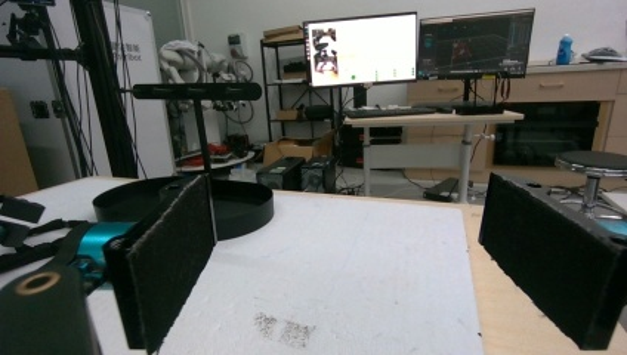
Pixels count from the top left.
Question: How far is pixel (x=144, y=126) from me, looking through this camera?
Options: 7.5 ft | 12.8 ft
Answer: 7.5 ft

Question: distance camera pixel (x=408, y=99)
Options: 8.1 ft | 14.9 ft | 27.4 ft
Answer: 8.1 ft

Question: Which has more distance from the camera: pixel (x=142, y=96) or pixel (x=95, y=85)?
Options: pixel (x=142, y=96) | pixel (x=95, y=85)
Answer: pixel (x=95, y=85)

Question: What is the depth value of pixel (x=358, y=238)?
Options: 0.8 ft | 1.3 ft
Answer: 1.3 ft

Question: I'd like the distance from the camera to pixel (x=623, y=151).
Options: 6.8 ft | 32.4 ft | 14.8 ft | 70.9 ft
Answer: 6.8 ft

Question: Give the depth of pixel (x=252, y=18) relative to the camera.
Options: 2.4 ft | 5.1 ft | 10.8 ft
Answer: 10.8 ft

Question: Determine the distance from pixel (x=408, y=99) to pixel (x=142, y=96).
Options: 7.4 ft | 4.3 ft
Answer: 7.4 ft

